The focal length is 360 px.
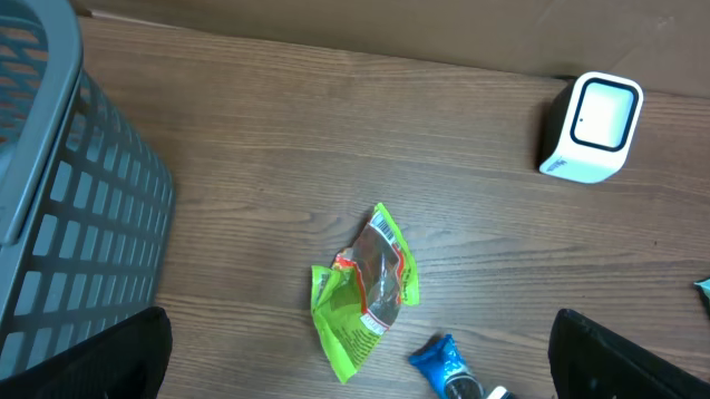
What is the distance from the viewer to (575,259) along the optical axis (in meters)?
0.484

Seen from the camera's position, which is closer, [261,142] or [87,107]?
[87,107]

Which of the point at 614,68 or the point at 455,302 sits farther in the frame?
the point at 614,68

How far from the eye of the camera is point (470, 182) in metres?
0.504

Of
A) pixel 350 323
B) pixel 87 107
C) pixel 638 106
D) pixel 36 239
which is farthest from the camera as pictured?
pixel 638 106

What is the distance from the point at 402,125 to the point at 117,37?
17.49 inches

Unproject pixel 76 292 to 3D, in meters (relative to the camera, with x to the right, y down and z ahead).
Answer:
(-0.217, 0.073, 0.280)

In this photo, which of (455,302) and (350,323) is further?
(455,302)

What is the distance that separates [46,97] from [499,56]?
1.720 ft

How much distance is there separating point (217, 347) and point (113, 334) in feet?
1.335

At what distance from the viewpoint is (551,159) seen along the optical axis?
477 millimetres

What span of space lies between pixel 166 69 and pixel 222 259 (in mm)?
293

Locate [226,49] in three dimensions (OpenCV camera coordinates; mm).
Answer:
(-191, -224, 539)

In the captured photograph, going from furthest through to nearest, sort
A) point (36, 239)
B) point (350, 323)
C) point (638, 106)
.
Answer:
1. point (638, 106)
2. point (350, 323)
3. point (36, 239)

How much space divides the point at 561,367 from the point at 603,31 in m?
0.527

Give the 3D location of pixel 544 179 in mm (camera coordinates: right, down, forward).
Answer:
(269, -28, 510)

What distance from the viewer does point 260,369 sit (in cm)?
43.3

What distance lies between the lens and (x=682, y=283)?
0.482 meters

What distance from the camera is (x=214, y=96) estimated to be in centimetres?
51.9

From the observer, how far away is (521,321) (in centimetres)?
46.0

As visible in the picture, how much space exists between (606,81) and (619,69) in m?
0.108

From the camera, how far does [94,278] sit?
0.991 feet

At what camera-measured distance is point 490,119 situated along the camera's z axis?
0.529 m
